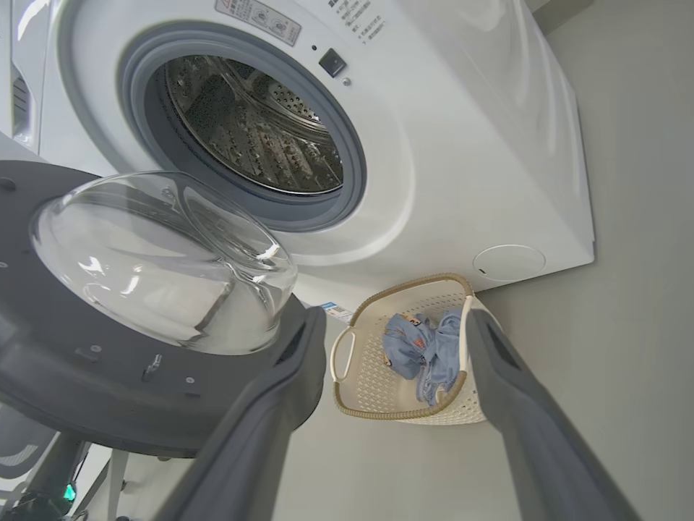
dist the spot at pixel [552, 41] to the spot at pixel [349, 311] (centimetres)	86
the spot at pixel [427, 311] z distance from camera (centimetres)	64
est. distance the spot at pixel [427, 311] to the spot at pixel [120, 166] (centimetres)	54
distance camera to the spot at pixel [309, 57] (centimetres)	35
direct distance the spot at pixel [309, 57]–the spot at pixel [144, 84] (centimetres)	22
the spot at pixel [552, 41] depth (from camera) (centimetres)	86
